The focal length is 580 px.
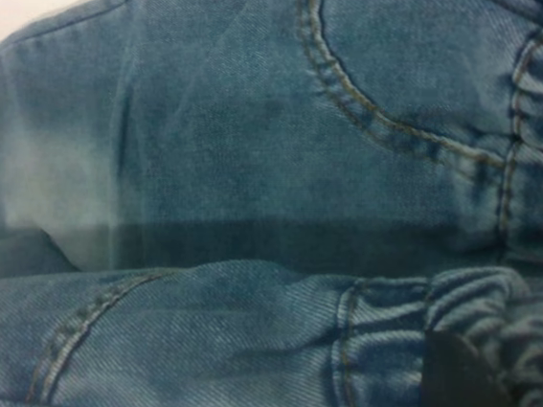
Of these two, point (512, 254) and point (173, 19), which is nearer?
point (512, 254)

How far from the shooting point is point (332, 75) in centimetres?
24.5

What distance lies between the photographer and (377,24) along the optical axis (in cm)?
23.0

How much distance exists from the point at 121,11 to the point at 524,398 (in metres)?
0.301

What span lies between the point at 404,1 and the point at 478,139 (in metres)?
0.061

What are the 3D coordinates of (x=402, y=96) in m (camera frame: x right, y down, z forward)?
(0.050, -0.041, 0.223)

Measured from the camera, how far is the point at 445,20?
0.702 feet

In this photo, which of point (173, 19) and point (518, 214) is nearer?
point (518, 214)

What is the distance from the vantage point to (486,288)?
15.1 centimetres

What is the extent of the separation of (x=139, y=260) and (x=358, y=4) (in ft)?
0.577

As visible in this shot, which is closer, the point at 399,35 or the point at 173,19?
the point at 399,35

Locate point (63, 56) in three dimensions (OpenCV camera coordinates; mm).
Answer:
(-136, -96, 384)

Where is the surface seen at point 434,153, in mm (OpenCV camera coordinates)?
(60, -18, 216)

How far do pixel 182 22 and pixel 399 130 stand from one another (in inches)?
5.60

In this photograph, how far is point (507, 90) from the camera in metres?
0.201

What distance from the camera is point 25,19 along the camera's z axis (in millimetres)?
411

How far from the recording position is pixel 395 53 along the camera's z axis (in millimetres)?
225

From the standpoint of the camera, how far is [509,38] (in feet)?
0.659

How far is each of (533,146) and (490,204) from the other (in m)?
0.023

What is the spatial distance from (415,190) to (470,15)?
0.210 ft

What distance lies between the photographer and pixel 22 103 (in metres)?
0.416
